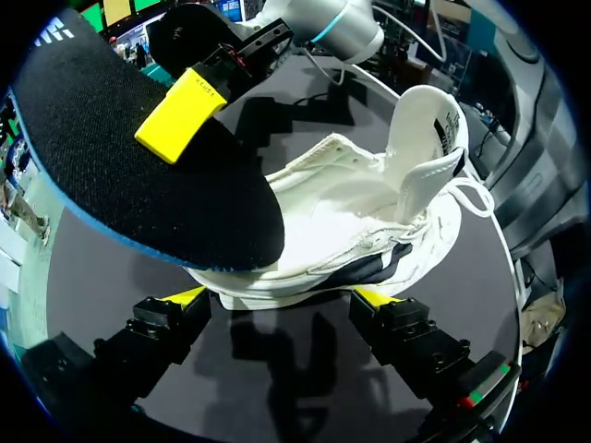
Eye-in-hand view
(1) Estimate the distance between the camera and point <225, 327>. Use centimeters. Round it.
Solution: 16
(2) Give the depth of point <254, 146> relative to the camera. Use centimeters. Round it.
Solution: 29
(3) Distance from point <254, 146> to point <399, 154>? Use centimeters. Round it.
Solution: 23
(4) Depth check: which is nearer the camera, point <236, 322> or point <229, 73>?
Solution: point <229, 73>
(5) What is the depth value of point <399, 154>? Use centimeters. Round it.
Solution: 11
(6) Quick one: point <322, 276> or point <416, 330>, which is farther out from the camera?
Solution: point <322, 276>
(7) For the log: distance between point <416, 330> and point <225, 327>? Use centimeters. Round it.
Solution: 17
